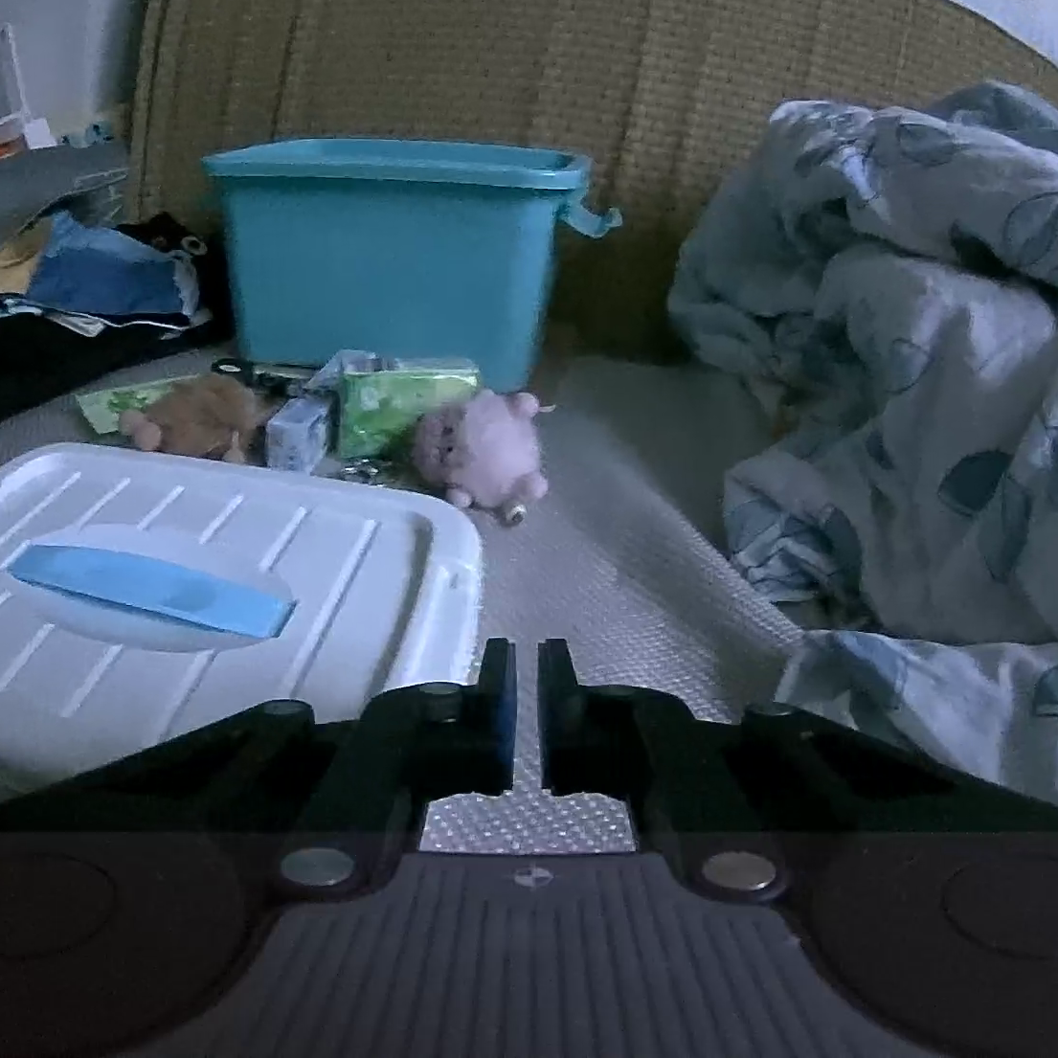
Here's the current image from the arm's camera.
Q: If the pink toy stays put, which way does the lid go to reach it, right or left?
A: right
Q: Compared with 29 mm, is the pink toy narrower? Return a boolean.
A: false
